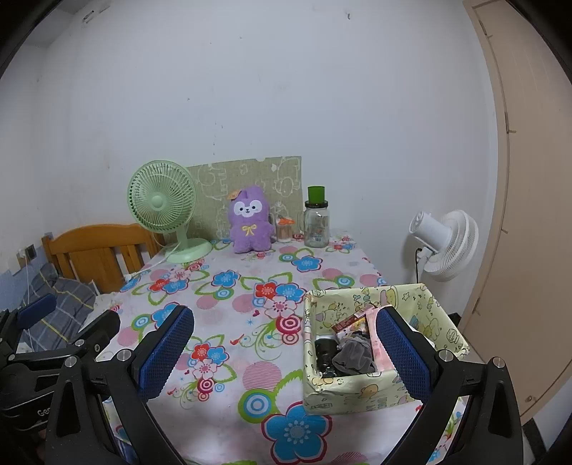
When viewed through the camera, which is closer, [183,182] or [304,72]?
[183,182]

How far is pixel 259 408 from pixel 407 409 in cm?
20.0

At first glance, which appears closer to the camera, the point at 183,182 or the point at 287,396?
the point at 287,396

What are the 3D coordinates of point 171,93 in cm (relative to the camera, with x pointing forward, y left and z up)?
(59.3, 41.9, 56.1)

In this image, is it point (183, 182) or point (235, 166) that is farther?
point (235, 166)

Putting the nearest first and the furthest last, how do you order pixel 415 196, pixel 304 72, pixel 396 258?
pixel 304 72 → pixel 415 196 → pixel 396 258

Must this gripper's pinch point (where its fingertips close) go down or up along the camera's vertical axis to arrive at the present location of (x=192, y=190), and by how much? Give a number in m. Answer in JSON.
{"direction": "up", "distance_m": 0.187}

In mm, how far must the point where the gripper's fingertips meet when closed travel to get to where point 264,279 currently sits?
419

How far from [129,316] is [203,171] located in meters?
0.54

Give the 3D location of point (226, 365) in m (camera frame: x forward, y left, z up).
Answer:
(0.303, 0.092, -0.189)

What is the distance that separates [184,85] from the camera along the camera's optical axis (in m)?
0.59

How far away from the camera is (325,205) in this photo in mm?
650

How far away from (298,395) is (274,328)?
146 millimetres

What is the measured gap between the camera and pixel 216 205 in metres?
0.78

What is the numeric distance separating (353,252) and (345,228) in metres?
0.20

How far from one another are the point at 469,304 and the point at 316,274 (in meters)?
1.19

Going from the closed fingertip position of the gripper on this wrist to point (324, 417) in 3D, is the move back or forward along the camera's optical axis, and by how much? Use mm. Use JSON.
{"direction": "forward", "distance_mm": 85}

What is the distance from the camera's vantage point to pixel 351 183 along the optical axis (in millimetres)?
764

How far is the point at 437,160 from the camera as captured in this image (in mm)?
726

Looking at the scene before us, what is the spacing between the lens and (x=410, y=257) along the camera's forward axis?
89.2 cm

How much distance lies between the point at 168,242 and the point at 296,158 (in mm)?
597

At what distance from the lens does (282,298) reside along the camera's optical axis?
46.6 cm

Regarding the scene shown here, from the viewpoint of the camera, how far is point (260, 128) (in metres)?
0.68

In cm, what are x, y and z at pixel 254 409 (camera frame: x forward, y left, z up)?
(23.2, 4.0, -21.8)

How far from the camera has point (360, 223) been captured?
2.700 feet

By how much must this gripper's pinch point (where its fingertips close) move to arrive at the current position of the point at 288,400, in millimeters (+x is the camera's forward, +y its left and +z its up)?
(116, -5, -173)

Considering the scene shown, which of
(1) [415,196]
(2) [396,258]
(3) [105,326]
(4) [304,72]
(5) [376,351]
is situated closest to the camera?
(3) [105,326]
